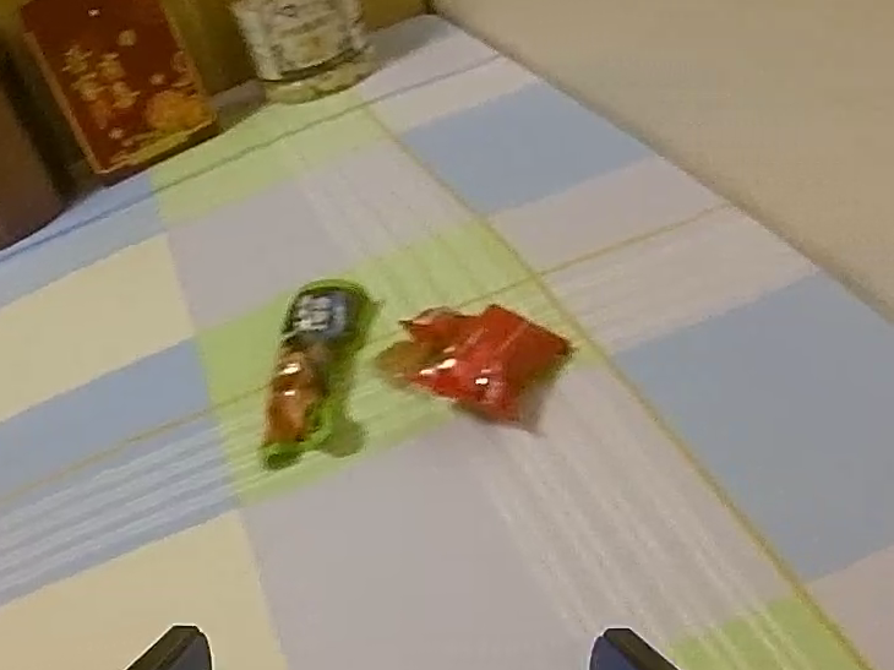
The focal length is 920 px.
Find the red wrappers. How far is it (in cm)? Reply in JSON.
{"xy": [481, 349], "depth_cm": 38.3}
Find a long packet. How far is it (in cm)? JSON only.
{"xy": [310, 369], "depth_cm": 41.6}
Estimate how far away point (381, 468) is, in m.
0.39
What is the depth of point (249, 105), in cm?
73.0
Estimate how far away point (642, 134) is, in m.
0.53
